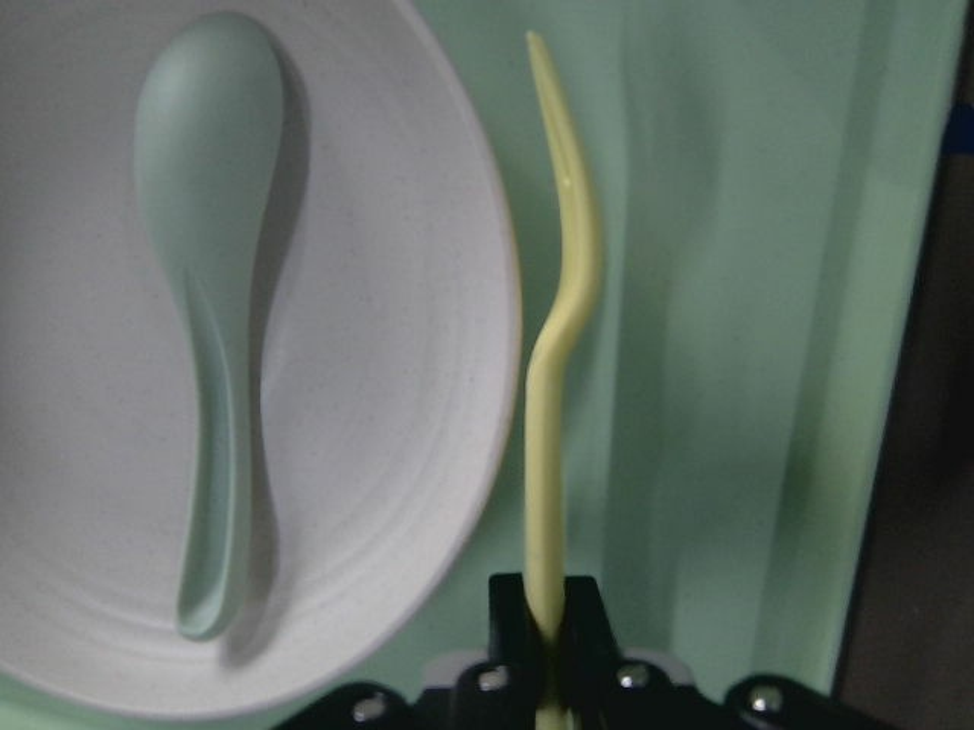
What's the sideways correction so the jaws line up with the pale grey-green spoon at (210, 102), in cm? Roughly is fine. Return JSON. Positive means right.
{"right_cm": -8}
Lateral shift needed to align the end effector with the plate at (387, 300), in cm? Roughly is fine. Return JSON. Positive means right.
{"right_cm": -4}
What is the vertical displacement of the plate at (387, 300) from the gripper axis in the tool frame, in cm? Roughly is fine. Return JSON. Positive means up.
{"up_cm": 7}
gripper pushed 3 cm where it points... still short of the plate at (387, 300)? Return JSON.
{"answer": false}
